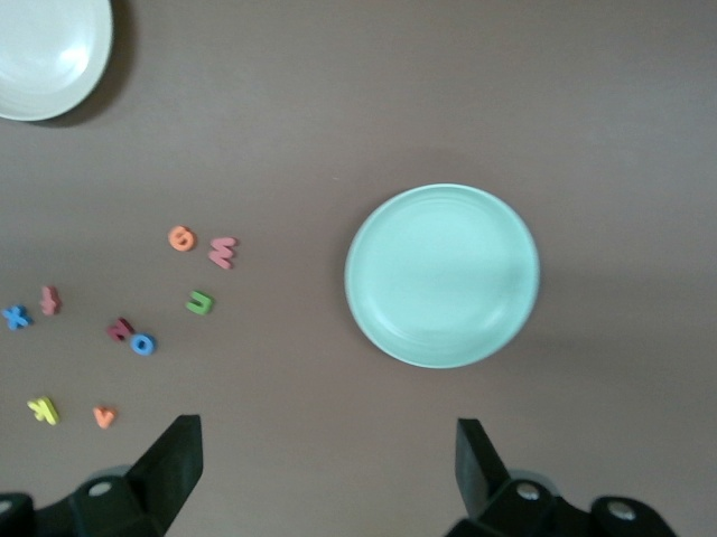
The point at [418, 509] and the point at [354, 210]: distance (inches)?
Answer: Around 15.1 inches, point to point.
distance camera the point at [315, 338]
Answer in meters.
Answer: Maybe 0.503 meters.
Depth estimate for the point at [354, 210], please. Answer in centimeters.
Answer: Depth: 46.9 centimeters.
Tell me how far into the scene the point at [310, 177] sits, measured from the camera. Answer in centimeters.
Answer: 46.4 centimeters or so.
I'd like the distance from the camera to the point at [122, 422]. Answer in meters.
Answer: Depth: 0.541 meters.
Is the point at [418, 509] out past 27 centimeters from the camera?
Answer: yep
